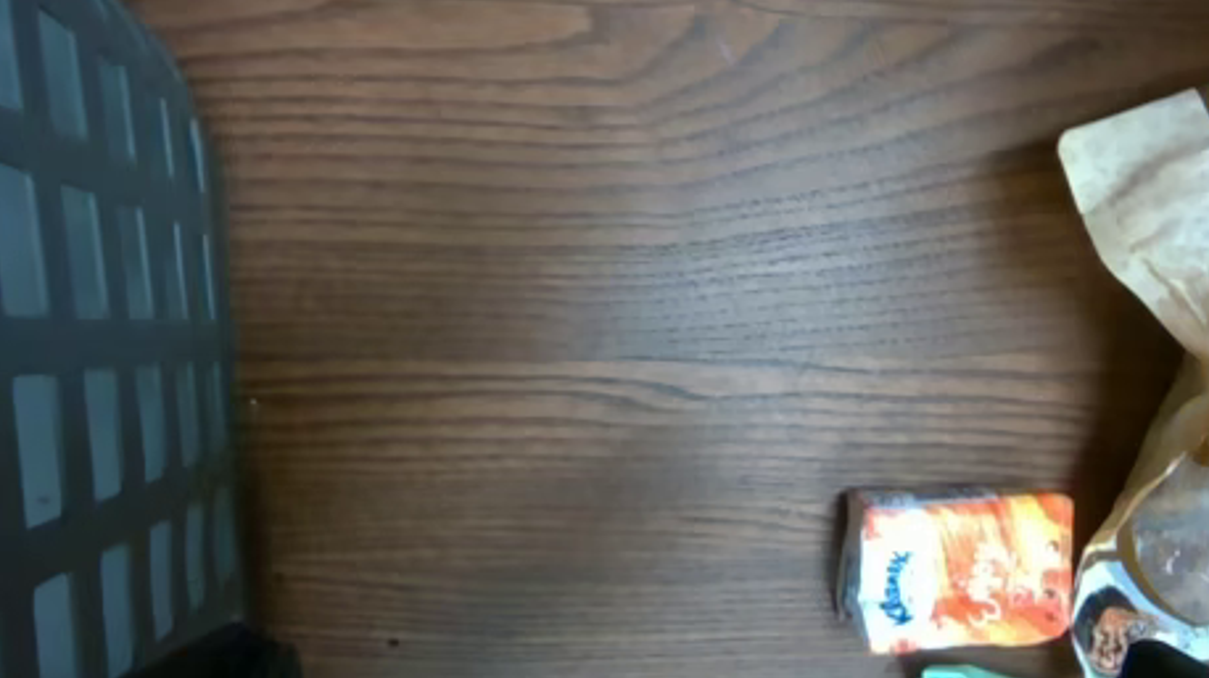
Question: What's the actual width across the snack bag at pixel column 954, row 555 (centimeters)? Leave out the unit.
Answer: 5.3

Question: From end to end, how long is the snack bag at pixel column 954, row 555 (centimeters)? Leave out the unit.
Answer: 7.9

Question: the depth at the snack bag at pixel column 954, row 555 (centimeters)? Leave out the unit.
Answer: 29.0

